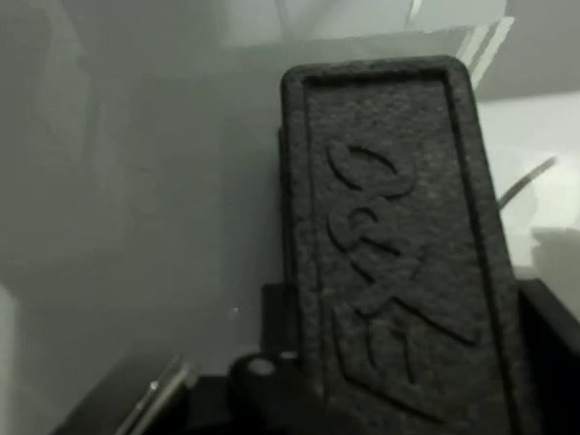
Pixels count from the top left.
Do you think point 294,410 or the black eraser at 392,243 is closer to the camera?
Answer:
point 294,410
Do you think point 385,409 or point 298,144 is closer to the camera?
Answer:
point 385,409
Do you think point 81,424 or point 564,312 is closer to the camera?
Answer:
point 81,424
How far away from the viewer does point 297,360 sit? (in mm) A rough figure will do.
Answer:
140
What's the depth to point 509,341? (in mm) A rough figure will do.
Answer:
147
Estimate how far the black eraser at 392,243 lies from point 81,424 in the physical scene. (in mm) A rough figure will do.
Answer:
84
Measure the straight-line distance from point 294,410 to point 297,360. (in mm) A rough figure will do.
Answer:
37
